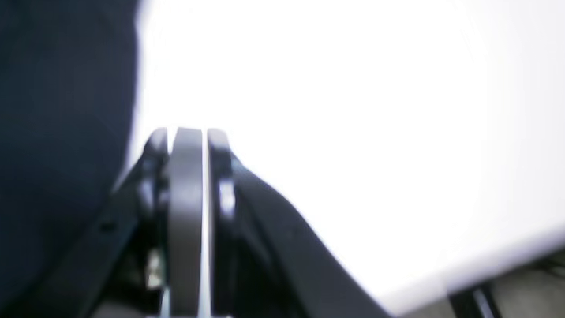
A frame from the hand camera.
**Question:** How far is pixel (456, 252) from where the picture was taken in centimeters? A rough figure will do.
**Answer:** 22

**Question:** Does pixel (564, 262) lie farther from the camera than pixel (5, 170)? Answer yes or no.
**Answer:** Yes.

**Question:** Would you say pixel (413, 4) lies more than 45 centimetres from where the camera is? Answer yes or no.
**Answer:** No.

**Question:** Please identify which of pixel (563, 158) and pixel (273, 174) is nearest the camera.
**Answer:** pixel (273, 174)

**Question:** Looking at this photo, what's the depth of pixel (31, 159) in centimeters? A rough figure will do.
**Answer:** 16

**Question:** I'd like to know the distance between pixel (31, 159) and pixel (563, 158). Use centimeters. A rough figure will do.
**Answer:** 25

